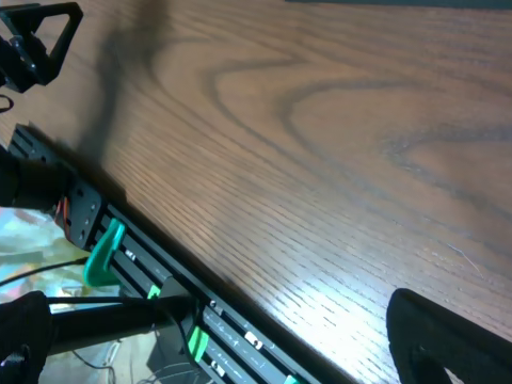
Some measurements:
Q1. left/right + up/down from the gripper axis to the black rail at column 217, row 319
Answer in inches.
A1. It's 0.1 inches right and 5.6 inches down.

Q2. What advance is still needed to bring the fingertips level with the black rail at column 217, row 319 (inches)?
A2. 5.6 inches in the pointing direction.

